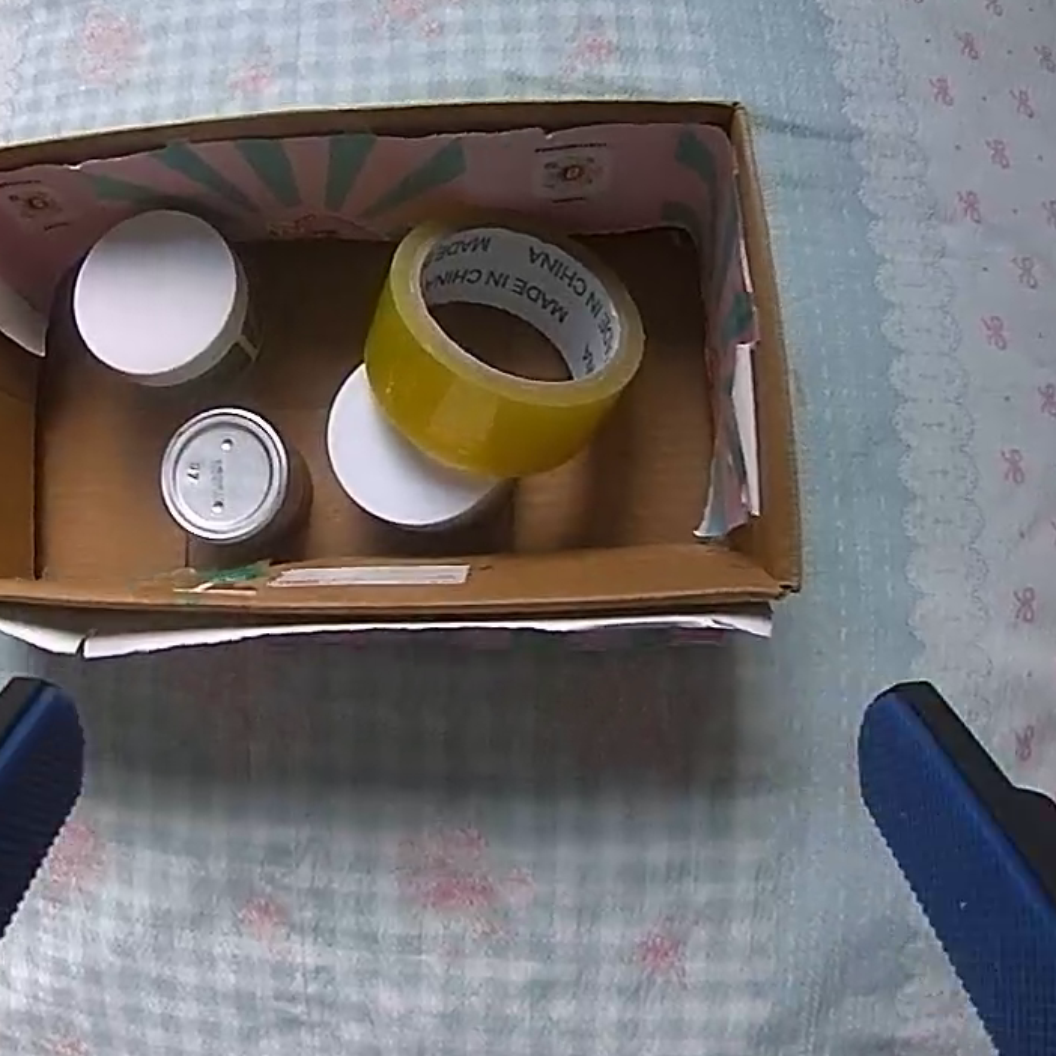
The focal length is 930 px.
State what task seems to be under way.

The gripper seems to be picking items from a box or placing them into it.

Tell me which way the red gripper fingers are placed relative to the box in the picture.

The gripper fingers are blue, not red, and they're below the box in the picture.

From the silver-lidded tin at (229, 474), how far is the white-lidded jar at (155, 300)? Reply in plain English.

Straight line: 3.0 inches.

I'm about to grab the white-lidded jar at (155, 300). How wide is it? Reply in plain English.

I'd say 2.8 inches.

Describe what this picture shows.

An open cardboard box on a floral, checked cloth holds a roll of yellowish tape and some round containers, with two blue gripper fingers in the foreground.

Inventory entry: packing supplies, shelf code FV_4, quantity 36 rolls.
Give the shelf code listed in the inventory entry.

Shelf code FV_4

